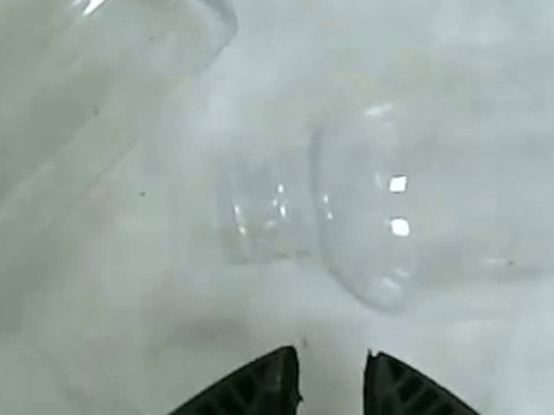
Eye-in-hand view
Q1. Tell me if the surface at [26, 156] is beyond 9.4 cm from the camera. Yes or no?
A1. yes

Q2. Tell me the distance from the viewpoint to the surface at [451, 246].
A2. 15.6 cm

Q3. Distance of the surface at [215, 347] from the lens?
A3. 16.1 cm

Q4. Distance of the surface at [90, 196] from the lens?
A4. 17.0 cm

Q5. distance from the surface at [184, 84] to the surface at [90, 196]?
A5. 3.1 cm

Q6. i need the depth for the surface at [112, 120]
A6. 17.0 cm

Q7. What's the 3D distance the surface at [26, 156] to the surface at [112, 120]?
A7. 1.9 cm

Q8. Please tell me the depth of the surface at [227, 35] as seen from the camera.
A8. 17.0 cm

